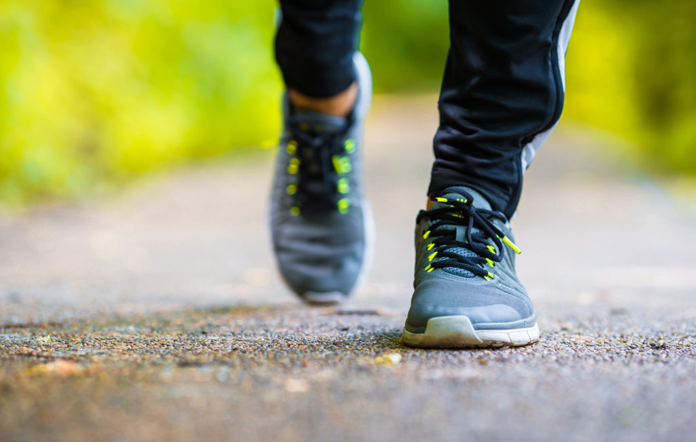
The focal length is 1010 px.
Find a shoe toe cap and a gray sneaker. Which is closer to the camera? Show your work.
Shoe toe cap: pixel (466, 304), depth: about 76.2 cm
Gray sneaker: pixel (322, 201), depth: about 109.4 cm
Compare the depths: 76.2 < 109.4
Answer: shoe toe cap
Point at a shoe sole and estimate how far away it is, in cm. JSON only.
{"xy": [466, 334], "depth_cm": 74.9}
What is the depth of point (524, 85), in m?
0.80
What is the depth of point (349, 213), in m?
1.11
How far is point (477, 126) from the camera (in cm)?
80.6
